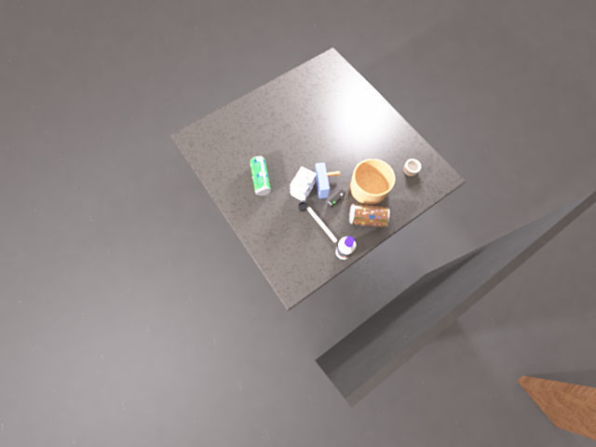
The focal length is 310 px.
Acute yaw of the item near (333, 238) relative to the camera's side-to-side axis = 53 deg
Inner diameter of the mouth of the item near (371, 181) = 13.1 centimetres
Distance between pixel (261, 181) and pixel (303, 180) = 14.5 centimetres
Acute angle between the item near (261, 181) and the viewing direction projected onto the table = 12 deg
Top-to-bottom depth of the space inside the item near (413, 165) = 2.6 centimetres
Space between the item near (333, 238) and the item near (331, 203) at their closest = 5.7 centimetres
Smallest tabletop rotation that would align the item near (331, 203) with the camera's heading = 45 deg
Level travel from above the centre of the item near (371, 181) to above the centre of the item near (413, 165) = 17.3 centimetres
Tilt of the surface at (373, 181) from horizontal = 0 deg
